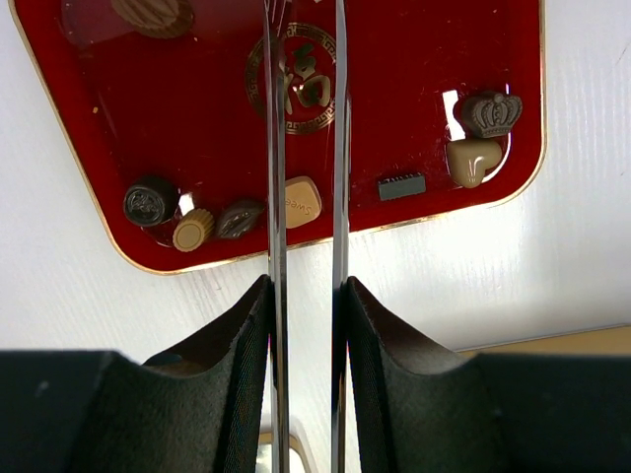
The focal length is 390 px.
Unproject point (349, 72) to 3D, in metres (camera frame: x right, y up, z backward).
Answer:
(0.017, 0.087, -0.201)

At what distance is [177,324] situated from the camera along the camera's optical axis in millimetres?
256

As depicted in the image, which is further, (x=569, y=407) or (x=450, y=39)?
(x=450, y=39)

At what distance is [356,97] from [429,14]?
5.3cm

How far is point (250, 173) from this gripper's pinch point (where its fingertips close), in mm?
96

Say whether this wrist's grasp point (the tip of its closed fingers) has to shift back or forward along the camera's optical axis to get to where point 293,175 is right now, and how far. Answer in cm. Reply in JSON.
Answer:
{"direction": "forward", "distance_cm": 7.1}

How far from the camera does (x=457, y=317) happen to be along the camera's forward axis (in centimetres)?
25.6

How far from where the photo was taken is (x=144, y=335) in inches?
10.18

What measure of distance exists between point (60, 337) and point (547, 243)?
32.3cm

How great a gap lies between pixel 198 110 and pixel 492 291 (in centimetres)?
20.9

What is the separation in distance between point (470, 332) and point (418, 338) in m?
0.194

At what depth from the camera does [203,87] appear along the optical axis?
20.4 cm

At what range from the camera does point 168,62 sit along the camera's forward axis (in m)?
0.200

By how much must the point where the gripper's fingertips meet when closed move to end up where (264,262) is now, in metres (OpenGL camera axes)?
(-0.029, 0.003, -0.091)

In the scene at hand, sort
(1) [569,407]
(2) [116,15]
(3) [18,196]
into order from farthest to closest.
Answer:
1. (3) [18,196]
2. (2) [116,15]
3. (1) [569,407]

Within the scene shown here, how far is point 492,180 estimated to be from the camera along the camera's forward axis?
214mm

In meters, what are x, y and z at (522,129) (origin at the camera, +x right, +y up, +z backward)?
(0.109, 0.058, -0.203)

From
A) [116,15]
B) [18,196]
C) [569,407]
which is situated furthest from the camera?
[18,196]

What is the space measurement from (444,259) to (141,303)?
195 mm

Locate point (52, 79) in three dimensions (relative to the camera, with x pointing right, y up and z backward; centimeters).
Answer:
(-12.9, 7.8, -18.8)

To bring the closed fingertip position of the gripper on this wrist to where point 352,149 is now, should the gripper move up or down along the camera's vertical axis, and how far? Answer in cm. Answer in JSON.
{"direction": "up", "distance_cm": 6.8}

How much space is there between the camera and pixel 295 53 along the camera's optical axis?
0.650 feet

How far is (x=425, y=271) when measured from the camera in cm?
24.4

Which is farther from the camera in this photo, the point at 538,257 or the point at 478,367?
the point at 538,257

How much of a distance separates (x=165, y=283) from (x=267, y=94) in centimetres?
13.3

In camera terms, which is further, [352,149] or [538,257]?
[538,257]

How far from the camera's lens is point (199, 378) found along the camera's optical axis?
0.050 m
